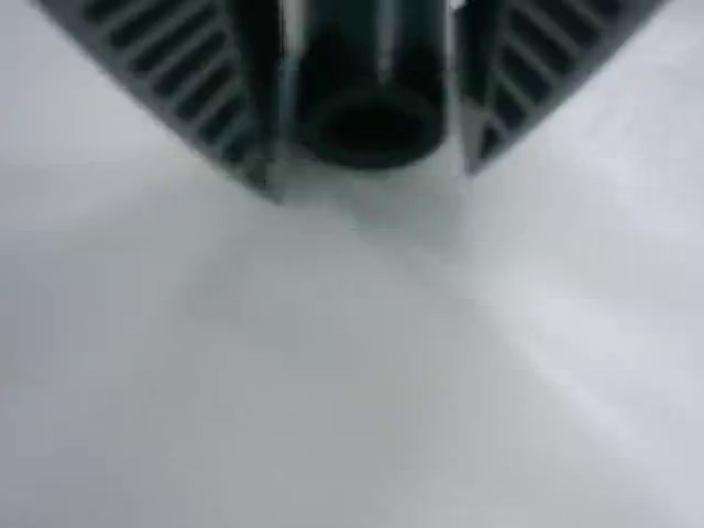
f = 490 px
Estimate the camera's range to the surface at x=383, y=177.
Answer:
11.9 cm
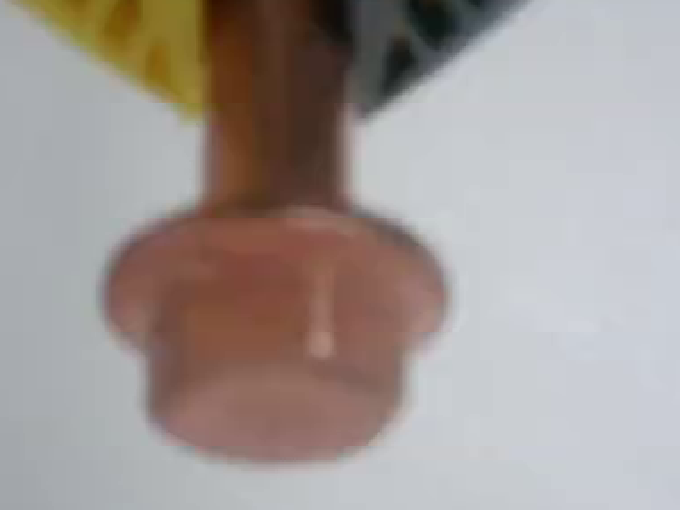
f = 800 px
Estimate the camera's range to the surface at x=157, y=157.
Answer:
21.2 cm
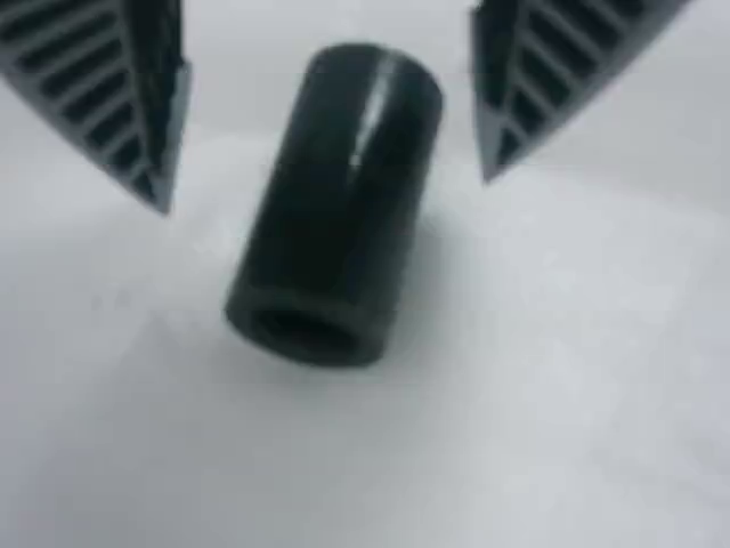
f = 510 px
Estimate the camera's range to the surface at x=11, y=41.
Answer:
8.2 cm
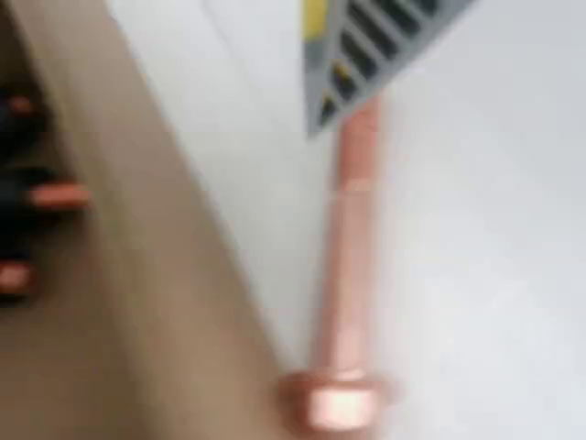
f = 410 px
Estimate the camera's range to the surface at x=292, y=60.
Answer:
19.0 cm
